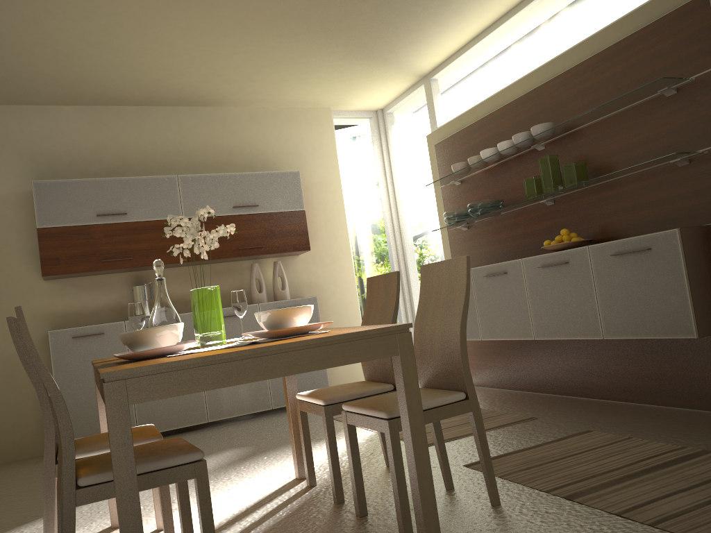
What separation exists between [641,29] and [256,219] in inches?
137

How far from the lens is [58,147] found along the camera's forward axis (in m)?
5.42

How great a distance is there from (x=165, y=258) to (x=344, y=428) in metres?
3.27

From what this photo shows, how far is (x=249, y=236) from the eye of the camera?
18.6 feet

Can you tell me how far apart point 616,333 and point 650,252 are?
0.54 m

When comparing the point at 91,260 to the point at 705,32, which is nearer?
the point at 705,32

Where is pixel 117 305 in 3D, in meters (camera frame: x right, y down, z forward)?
(-2.11, 0.34, 5.47)

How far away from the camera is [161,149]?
19.0 ft

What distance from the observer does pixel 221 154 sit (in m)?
6.01

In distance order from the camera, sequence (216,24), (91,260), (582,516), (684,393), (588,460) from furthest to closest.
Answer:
(91,260) → (216,24) → (684,393) → (588,460) → (582,516)

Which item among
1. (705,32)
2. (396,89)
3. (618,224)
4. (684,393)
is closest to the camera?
(705,32)

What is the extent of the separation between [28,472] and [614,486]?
13.2 feet

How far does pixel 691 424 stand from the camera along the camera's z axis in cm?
328

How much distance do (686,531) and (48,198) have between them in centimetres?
490

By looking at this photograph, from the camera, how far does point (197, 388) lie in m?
1.81

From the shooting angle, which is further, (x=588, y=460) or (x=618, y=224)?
(x=618, y=224)

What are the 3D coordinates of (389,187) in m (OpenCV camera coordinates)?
(0.37, -0.88, 6.81)

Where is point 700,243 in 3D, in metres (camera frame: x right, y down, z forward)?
(1.81, -0.12, 3.22)

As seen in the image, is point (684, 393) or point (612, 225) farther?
point (612, 225)

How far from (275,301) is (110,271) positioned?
1455 mm

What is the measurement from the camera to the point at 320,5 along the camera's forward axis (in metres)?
4.34

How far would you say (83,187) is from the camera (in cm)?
515

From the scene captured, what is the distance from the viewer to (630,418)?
11.8 ft
